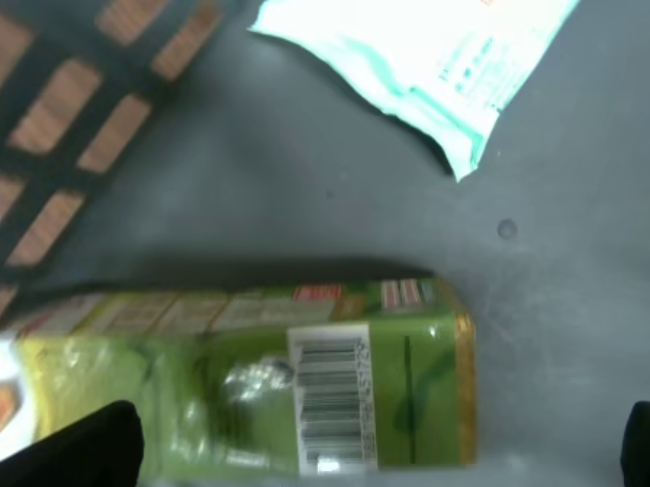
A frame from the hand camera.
The distance from the fingertips to the barcode @ (330, 348) is 2.4 cm.
